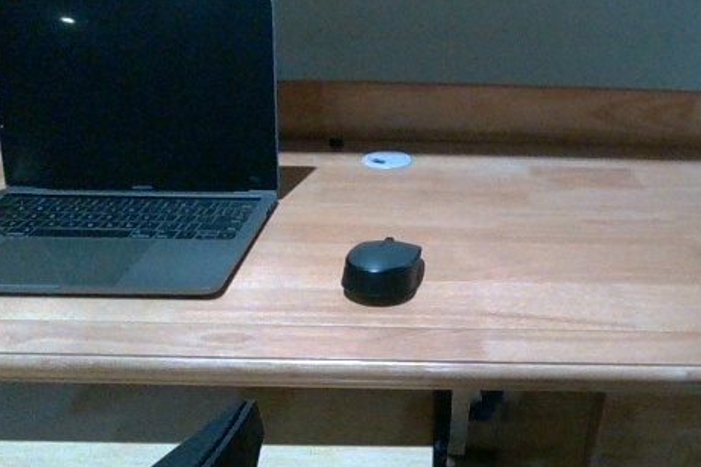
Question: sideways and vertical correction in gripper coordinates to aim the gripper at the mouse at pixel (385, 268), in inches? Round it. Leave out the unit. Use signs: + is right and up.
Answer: (-2, -6)

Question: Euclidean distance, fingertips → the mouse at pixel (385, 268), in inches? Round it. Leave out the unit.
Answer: 14

